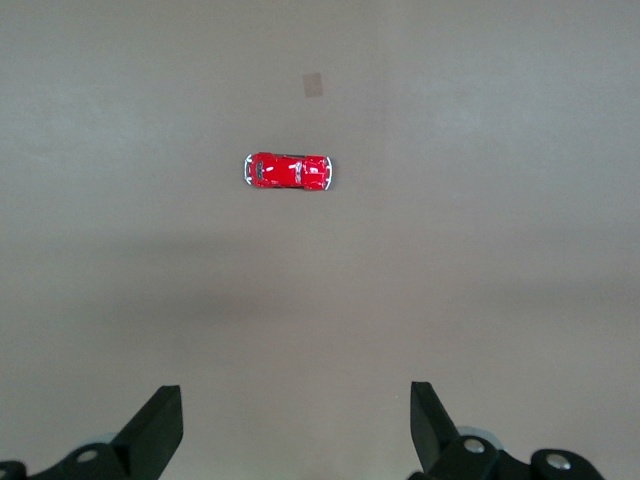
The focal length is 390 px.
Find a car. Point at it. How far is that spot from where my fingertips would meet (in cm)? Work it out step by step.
Where the fingertips would meet: pixel (298, 390), depth: about 16.4 cm
Car: pixel (267, 170), depth: about 50.7 cm
Forward = object depth - fingertip depth = 50.7 - 16.4 = 34.3 cm
Right of the fingertips: about -6.2 cm
Down from the fingertips: about -15.9 cm
Distance = sqrt(forward^2 + right^2 + down^2) = sqrt(34.3^2 + (-6.2)^2 + (-15.9)^2) = 38.3 cm
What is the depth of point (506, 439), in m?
0.610
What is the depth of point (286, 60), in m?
0.502
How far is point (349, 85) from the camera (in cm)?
50.7
